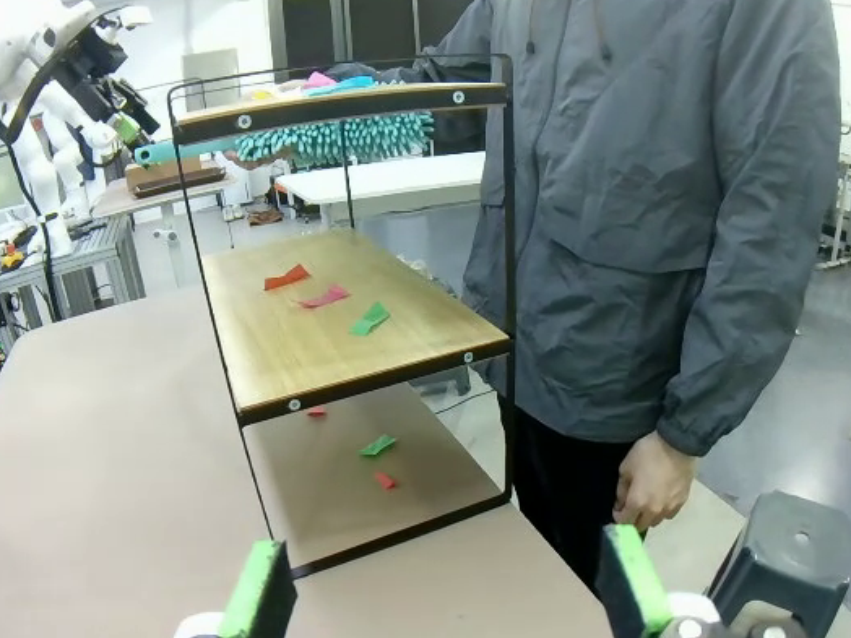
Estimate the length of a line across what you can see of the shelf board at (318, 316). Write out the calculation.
True size ~ 19.9 cm
Edges: (219, 342), (438, 287)
Size in the image = sqrt((438 - 219)**2 + (342 - 287)**2) = 226 px
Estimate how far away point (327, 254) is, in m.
0.65
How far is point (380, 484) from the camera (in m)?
0.55
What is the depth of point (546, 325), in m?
0.61
